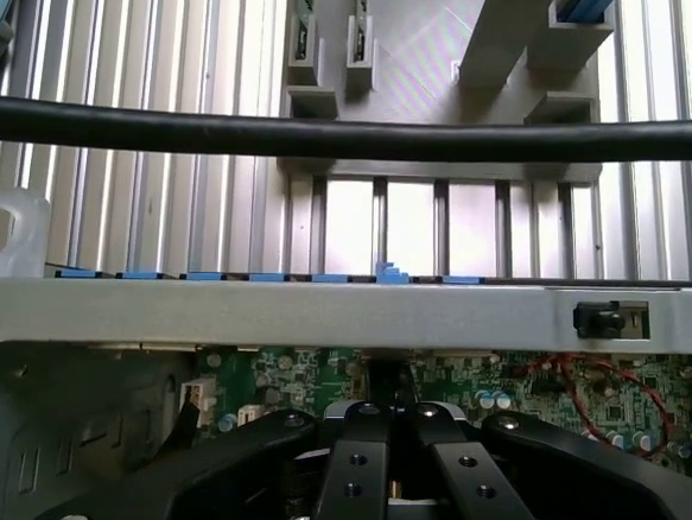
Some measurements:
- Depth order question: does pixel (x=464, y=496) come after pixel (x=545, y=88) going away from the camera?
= no
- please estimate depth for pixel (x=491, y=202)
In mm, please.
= 301
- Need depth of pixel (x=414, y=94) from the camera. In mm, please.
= 305
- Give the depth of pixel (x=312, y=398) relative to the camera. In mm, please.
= 270
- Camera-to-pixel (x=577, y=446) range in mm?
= 96
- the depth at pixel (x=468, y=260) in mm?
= 296
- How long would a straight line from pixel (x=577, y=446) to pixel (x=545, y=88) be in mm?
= 269
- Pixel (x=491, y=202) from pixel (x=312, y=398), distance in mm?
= 166
